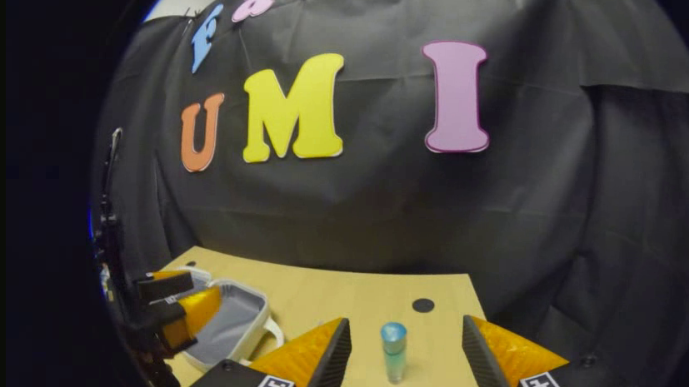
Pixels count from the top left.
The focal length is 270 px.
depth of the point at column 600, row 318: 49 centimeters.
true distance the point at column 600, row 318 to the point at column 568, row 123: 72 centimeters.
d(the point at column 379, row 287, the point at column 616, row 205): 77 centimeters.
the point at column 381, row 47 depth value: 65 centimeters.
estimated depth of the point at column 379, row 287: 72 centimeters.
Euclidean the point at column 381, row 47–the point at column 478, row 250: 71 centimeters.
